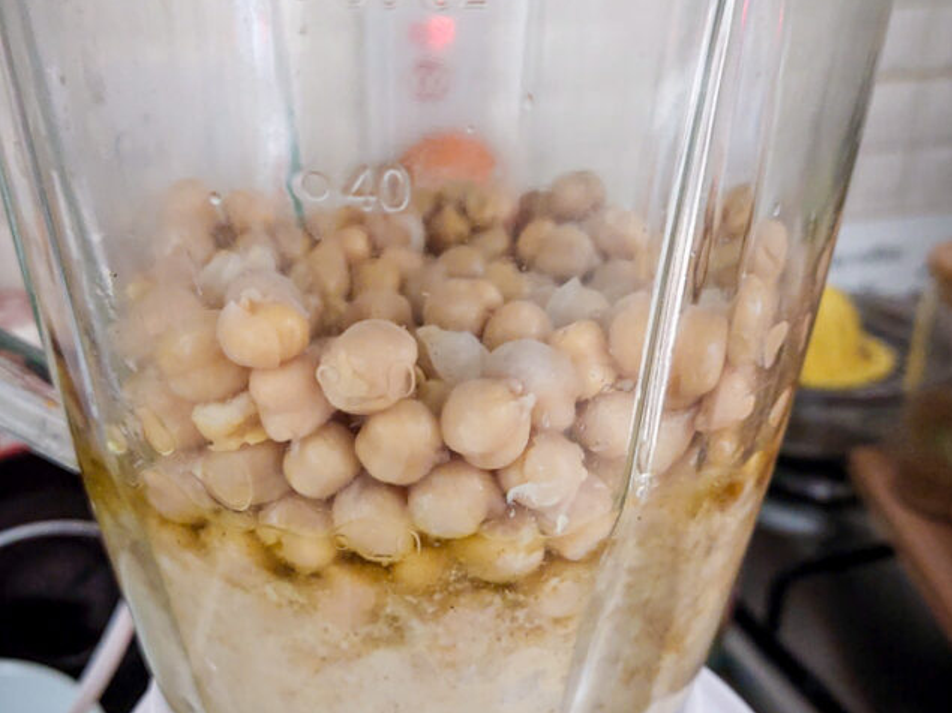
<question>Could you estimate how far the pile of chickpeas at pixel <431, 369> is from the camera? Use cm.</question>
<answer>Approximately 23.3 cm.</answer>
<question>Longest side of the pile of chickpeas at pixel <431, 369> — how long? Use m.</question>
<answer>Approximately 0.103 m.</answer>
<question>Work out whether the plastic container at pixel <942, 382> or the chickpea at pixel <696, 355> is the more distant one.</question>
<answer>The plastic container.</answer>
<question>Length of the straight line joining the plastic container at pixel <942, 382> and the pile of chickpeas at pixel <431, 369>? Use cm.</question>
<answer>Approximately 28.6 cm.</answer>
